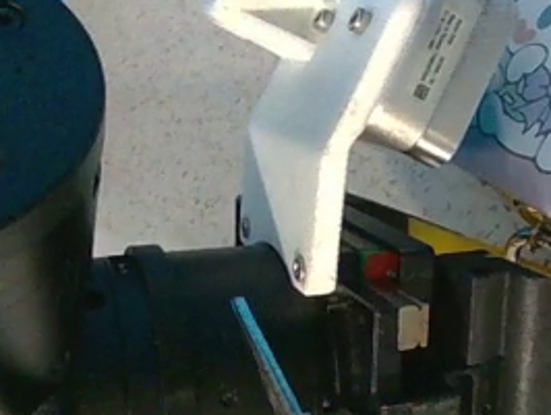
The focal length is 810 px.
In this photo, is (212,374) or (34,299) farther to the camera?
(212,374)

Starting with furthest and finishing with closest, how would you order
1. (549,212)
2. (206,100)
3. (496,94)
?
(206,100) → (496,94) → (549,212)

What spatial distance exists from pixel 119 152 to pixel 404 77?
1.250 feet

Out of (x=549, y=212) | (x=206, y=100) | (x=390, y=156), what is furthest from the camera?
(x=206, y=100)

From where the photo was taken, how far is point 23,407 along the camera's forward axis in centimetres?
13.1

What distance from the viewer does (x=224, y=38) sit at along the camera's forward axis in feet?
1.59

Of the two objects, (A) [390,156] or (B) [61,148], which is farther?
(A) [390,156]

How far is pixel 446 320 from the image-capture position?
17.4 cm

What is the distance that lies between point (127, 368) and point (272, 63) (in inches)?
11.64

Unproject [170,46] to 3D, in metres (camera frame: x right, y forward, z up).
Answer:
(-0.067, 0.533, 0.104)

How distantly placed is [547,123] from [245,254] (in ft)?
0.26

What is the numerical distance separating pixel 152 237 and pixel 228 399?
0.29 meters

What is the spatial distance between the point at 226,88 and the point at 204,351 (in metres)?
0.31

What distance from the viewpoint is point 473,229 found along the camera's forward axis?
293 mm

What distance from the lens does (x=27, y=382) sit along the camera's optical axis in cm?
12.7

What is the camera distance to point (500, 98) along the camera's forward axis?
20.8 centimetres

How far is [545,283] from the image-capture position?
0.17 metres

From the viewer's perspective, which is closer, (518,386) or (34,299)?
(34,299)

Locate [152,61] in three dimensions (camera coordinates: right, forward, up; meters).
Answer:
(-0.080, 0.543, 0.097)

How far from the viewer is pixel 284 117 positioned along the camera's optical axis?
0.605ft

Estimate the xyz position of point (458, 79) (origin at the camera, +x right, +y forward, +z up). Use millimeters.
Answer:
(40, 174, 28)

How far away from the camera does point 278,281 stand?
7.08 inches

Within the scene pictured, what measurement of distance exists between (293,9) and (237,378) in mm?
85
